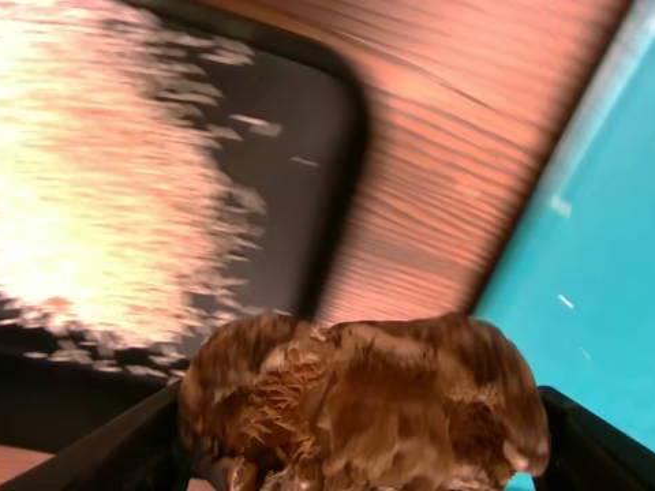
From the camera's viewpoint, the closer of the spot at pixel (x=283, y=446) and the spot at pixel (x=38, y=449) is the spot at pixel (x=283, y=446).
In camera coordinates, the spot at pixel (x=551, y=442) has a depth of 8 centimetres.
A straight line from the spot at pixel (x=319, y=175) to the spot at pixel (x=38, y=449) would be 22 centimetres long.
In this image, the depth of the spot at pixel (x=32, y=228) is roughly 20 centimetres.
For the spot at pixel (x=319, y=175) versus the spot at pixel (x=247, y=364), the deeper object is the spot at pixel (x=319, y=175).
